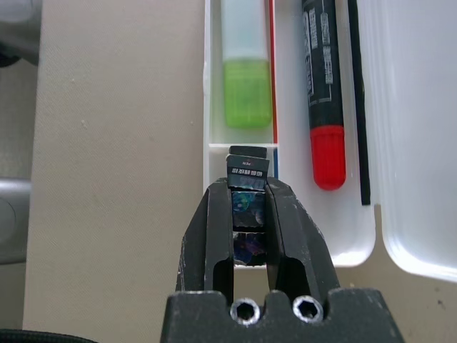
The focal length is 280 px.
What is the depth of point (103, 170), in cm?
15.9
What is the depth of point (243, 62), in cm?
15.5
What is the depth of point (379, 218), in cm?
14.8
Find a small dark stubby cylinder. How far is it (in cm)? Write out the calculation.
Pixel: (319, 18)
Edges: (308, 95), (340, 93)
Size in the image = √((340 - 308)² + (95 - 93)²) = 32 px
Real size ≈ 1.7 cm
Depth = focal length · real size / size in the image = 280 · 1.7 / 32 = 14.9 cm
